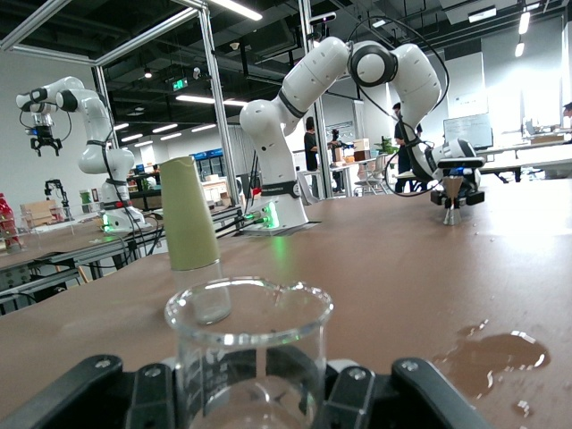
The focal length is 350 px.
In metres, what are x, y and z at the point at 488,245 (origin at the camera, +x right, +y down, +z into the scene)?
(0.379, 0.055, 0.649)

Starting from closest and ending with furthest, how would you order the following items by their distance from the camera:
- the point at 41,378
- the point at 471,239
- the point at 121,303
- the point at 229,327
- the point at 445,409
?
1. the point at 445,409
2. the point at 229,327
3. the point at 41,378
4. the point at 121,303
5. the point at 471,239

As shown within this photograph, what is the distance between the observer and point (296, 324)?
0.147m

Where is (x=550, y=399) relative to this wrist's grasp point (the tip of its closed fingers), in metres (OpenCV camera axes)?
(0.214, 0.082, 0.101)

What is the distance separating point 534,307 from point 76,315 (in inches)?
26.99

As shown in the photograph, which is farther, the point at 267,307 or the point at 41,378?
the point at 41,378

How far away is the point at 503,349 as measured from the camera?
0.332 metres

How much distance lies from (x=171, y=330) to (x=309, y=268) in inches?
11.22

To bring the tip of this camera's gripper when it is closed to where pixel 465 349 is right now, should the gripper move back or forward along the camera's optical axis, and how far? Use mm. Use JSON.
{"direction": "forward", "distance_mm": 177}

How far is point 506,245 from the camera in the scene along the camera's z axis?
0.635m

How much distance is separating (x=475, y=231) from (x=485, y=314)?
41.1 centimetres

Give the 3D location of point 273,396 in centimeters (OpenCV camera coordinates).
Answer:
(-0.5, 5.7, 10.8)

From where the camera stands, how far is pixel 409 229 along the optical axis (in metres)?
0.869

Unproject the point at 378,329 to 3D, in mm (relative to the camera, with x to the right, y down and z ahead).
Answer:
(106, 133, 406)

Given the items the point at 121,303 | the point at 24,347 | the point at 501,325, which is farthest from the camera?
the point at 121,303

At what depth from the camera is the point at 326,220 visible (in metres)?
1.151

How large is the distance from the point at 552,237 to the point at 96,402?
775 millimetres

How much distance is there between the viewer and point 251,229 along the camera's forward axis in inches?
43.12

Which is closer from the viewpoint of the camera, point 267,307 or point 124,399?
point 124,399

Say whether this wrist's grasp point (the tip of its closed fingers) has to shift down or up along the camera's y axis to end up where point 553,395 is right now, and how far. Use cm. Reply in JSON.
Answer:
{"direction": "down", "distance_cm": 8.0}

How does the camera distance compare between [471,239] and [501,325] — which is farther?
[471,239]

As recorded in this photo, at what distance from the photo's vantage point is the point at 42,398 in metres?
0.088

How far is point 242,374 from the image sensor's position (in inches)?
4.16

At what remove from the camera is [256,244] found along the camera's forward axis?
0.945 meters

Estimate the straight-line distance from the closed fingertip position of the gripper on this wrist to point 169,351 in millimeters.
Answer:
311

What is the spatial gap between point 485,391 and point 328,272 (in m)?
0.369

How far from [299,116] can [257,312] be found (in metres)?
0.966
